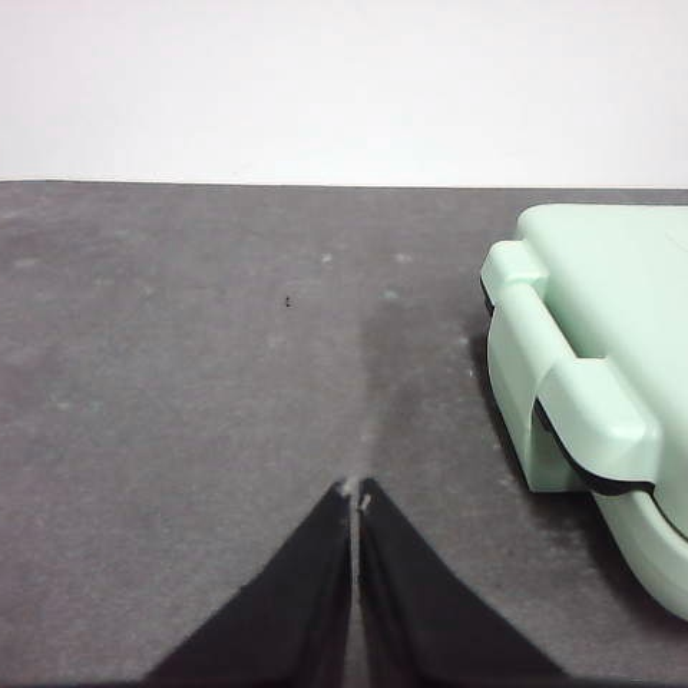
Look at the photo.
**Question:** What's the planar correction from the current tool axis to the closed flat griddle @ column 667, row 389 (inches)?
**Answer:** 4.3 inches to the right, 0.9 inches down

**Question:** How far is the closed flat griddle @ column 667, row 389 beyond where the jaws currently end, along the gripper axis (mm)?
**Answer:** 104 millimetres

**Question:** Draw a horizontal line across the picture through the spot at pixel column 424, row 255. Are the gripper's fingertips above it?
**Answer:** no

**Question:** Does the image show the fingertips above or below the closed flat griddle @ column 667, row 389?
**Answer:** below

